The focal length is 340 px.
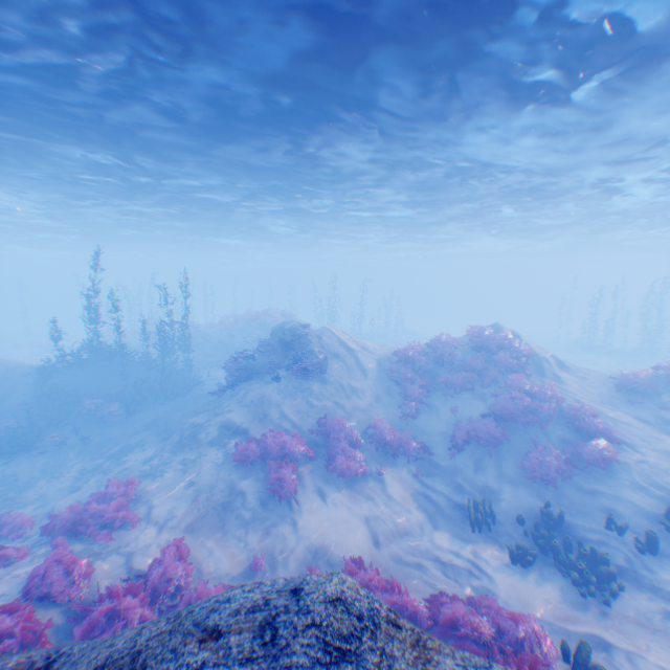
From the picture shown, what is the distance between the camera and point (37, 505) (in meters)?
12.3

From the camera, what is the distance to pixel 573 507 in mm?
10445

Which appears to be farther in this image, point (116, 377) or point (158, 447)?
point (116, 377)

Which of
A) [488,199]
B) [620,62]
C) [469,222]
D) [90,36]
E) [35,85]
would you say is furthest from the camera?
[469,222]

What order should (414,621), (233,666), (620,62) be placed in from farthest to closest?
(620,62)
(414,621)
(233,666)

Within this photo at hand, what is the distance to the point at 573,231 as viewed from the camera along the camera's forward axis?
35656mm

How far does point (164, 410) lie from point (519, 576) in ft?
54.8

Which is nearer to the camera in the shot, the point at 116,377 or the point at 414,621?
the point at 414,621

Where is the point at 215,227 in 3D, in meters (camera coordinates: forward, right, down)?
(34.34, -12.29, -11.00)

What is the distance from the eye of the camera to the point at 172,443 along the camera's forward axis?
13867 mm

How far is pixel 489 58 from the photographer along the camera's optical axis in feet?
30.0

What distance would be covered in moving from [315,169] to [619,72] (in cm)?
1221

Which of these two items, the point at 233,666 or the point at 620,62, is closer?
the point at 233,666

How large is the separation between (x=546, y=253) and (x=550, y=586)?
2377 inches

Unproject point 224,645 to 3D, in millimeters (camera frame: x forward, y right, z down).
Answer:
(2816, -929, 2610)

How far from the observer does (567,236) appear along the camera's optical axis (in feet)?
126

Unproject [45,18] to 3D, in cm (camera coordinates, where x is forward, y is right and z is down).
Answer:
(789, -681, -746)

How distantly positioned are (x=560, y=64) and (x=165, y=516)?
676 inches

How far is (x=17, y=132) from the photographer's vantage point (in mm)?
13648

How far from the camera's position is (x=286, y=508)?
33.0 ft

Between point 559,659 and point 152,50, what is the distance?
16589 millimetres

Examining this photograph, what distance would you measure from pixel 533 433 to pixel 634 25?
12.1 metres

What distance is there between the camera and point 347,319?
73.9 metres
